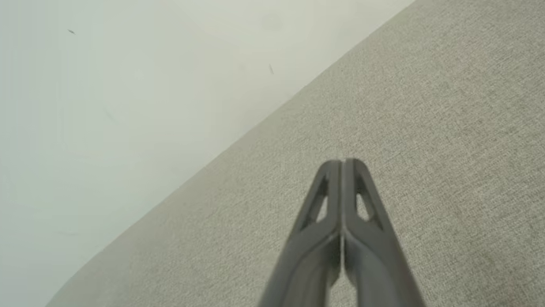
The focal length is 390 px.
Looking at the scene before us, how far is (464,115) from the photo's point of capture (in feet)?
0.731

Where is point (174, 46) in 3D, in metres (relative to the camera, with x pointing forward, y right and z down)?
(0.643, -0.149, -0.168)

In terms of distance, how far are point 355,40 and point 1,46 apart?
543 mm

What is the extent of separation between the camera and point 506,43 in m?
0.233

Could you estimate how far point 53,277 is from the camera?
97.7 centimetres

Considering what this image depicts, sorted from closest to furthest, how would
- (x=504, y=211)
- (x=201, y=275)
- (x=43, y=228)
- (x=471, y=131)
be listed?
(x=504, y=211) → (x=471, y=131) → (x=201, y=275) → (x=43, y=228)

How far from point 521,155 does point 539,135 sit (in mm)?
14

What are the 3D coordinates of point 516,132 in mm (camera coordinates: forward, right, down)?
(187, 130, -11)

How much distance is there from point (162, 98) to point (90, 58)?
0.392ft

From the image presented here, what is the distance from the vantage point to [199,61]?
0.654 meters

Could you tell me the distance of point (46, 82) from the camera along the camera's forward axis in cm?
69.8

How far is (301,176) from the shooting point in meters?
0.315

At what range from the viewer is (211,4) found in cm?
59.9

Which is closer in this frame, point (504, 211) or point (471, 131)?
point (504, 211)

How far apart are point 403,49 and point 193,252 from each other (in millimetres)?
260

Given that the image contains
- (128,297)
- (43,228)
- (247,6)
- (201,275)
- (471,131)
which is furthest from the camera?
(43,228)

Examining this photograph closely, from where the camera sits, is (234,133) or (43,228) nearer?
(234,133)

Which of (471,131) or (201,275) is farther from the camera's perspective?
(201,275)

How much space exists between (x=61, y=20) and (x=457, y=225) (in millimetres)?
649

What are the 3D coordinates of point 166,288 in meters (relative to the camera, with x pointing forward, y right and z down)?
(0.366, -0.088, 0.115)

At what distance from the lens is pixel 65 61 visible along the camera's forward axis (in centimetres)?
67.3

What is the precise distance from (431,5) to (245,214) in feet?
0.881

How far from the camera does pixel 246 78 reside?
66.4cm
